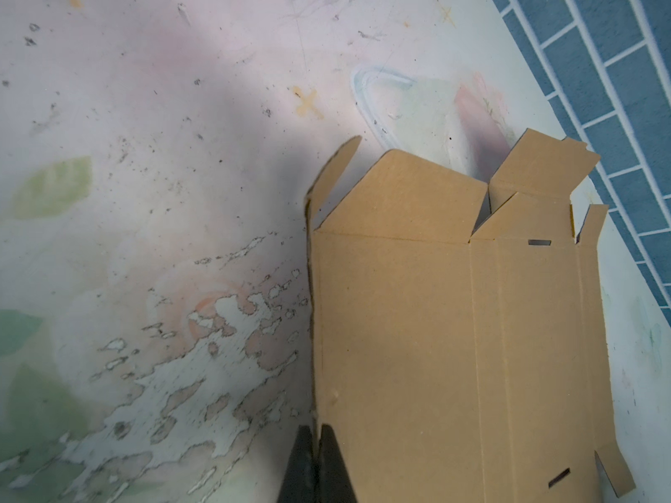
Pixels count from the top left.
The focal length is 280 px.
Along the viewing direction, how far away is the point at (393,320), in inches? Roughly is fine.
I'd say 7 inches.
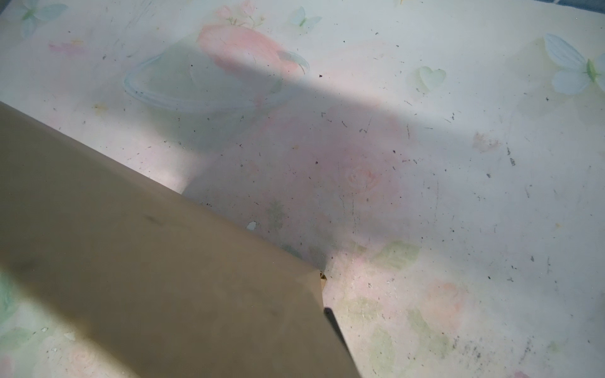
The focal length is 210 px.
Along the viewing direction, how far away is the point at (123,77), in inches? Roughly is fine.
I'd say 13 inches.
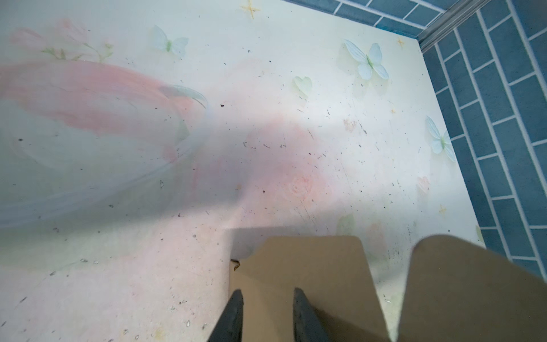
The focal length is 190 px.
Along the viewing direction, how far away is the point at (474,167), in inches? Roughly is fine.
I'd say 19 inches.
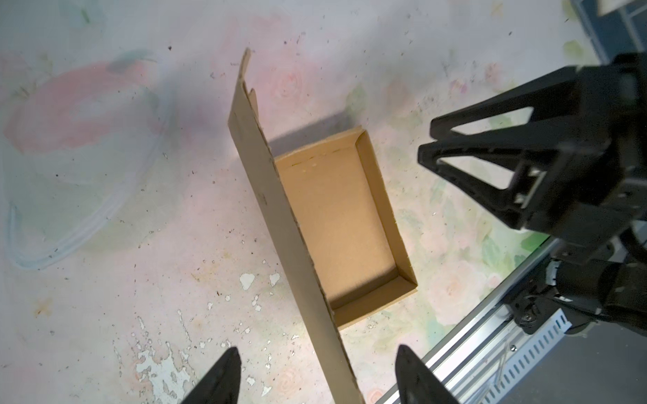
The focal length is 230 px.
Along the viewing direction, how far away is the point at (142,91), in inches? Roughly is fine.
I'd say 11 inches.
